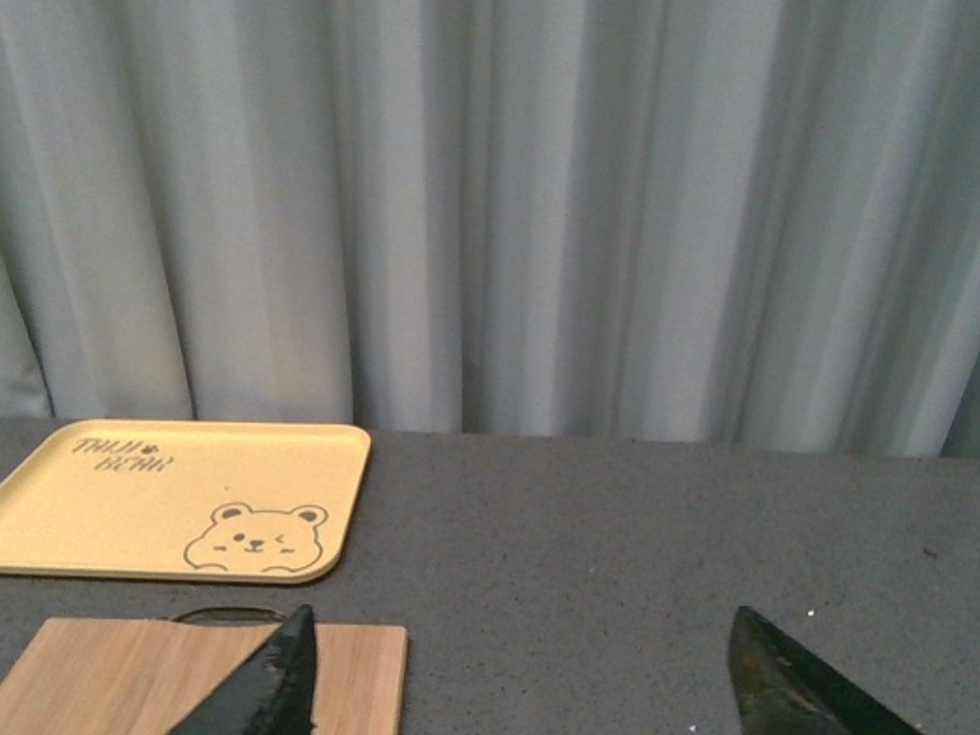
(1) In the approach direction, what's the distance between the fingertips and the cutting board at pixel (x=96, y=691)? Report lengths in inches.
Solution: 8.9 in
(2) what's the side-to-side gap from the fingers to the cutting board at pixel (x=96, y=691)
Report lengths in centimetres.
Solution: 21.3 cm to the left
